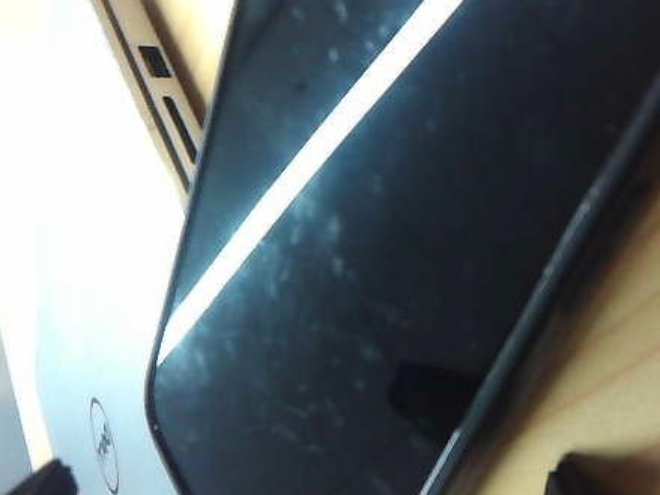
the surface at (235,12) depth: 5.0 in
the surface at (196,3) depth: 7.2 in
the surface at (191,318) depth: 5.9 in
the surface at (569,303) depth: 3.3 in
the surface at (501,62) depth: 3.2 in
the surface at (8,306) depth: 24.6 in
